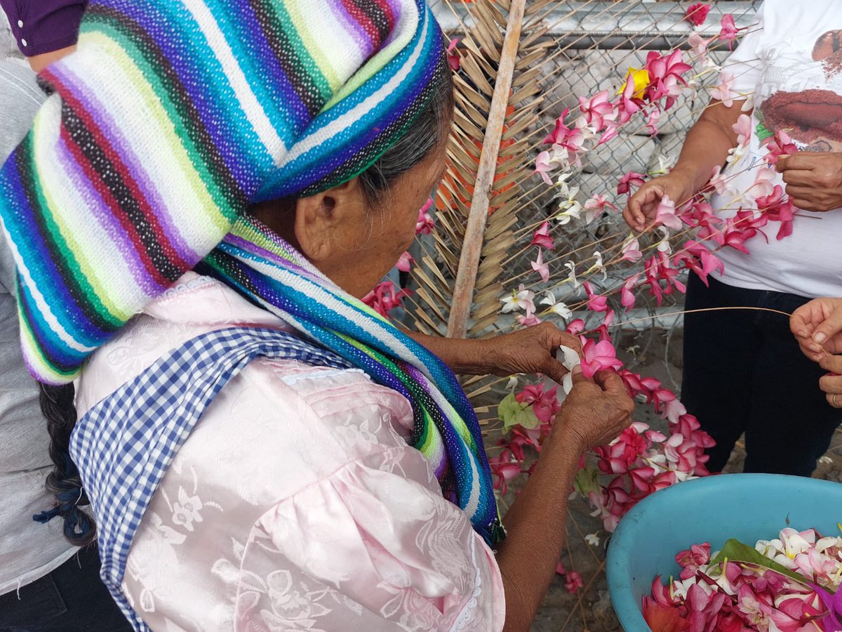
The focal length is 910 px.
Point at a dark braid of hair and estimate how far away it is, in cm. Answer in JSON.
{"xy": [64, 467], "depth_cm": 105.9}
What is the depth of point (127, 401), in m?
0.882
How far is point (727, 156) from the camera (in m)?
1.507
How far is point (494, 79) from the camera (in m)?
1.401
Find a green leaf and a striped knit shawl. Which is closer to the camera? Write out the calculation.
Green leaf: at (754, 560), depth ~ 125.8 cm
Striped knit shawl: at (370, 354), depth ~ 98.2 cm
Comparison: 98.2 < 125.8
Closer to the camera: striped knit shawl
